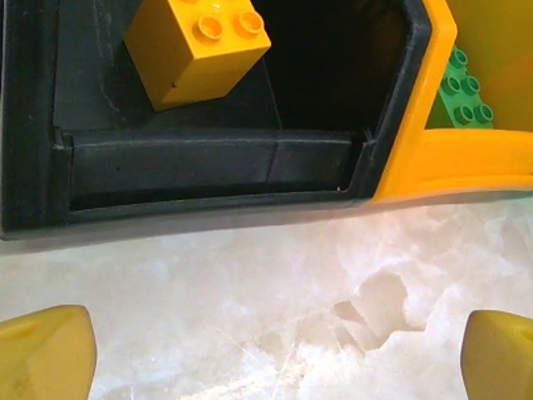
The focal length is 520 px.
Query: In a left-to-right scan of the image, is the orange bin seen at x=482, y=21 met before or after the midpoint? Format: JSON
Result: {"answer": "after"}
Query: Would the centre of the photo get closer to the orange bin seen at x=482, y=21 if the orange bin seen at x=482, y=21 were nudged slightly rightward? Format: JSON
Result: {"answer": "no"}
